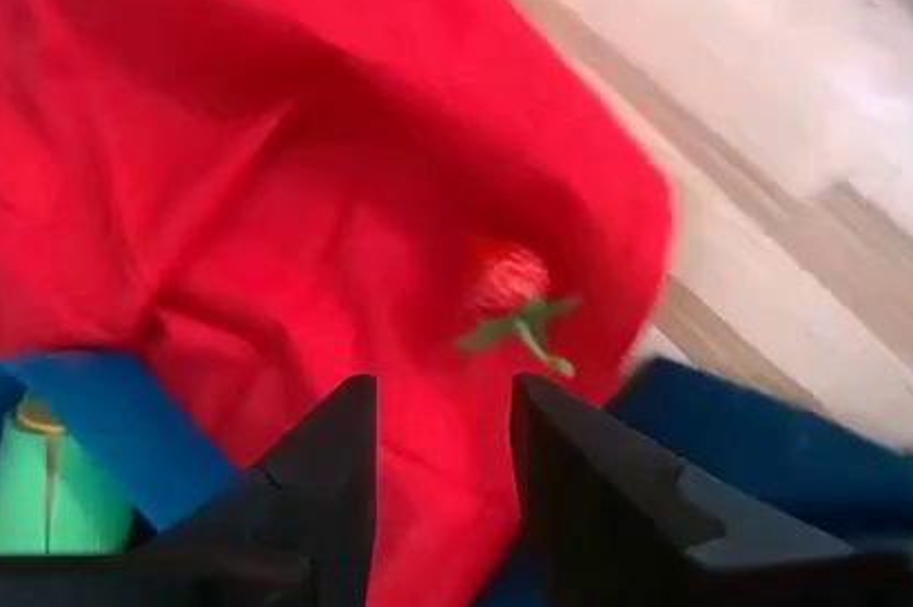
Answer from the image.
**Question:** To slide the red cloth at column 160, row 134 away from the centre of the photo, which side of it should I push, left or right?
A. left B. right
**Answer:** B.

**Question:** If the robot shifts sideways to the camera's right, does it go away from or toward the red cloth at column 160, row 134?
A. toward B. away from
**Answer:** B.

